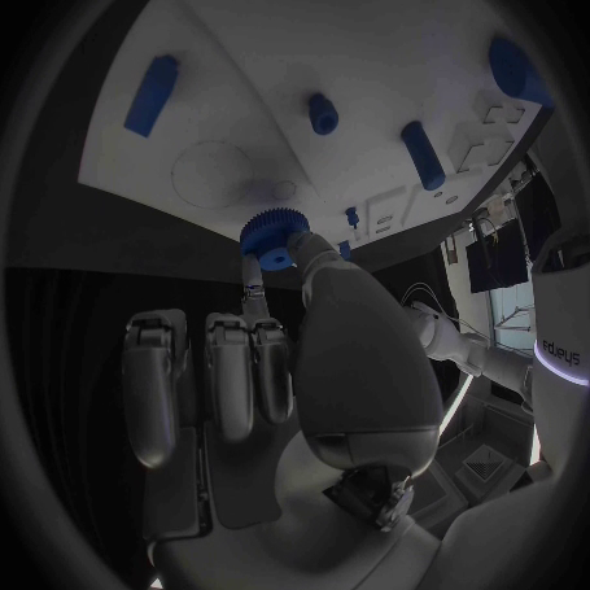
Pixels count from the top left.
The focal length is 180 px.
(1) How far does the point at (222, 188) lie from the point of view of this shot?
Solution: Close to 4.9 inches.
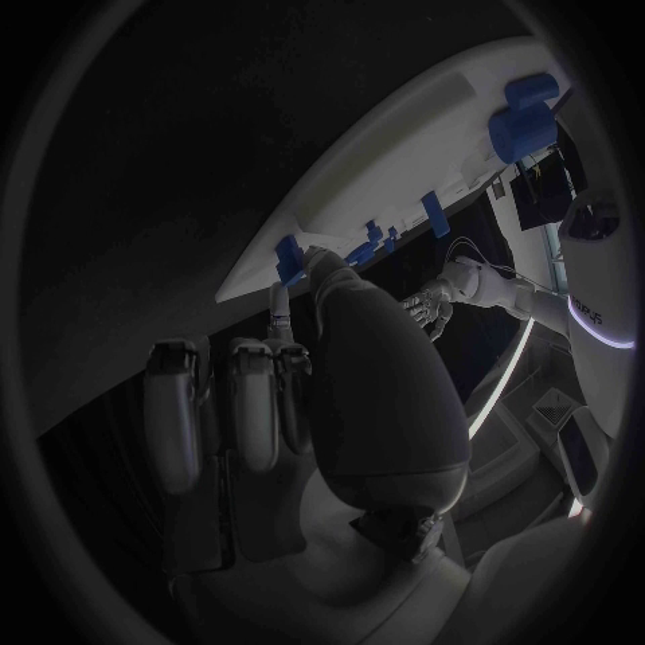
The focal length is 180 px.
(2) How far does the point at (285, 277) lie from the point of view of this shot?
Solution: Close to 5.1 inches.
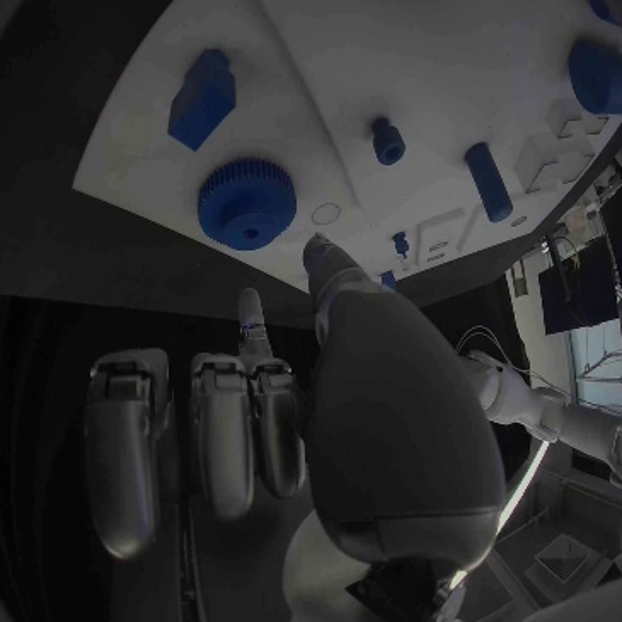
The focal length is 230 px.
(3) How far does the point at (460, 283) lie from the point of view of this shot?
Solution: Close to 21.1 inches.
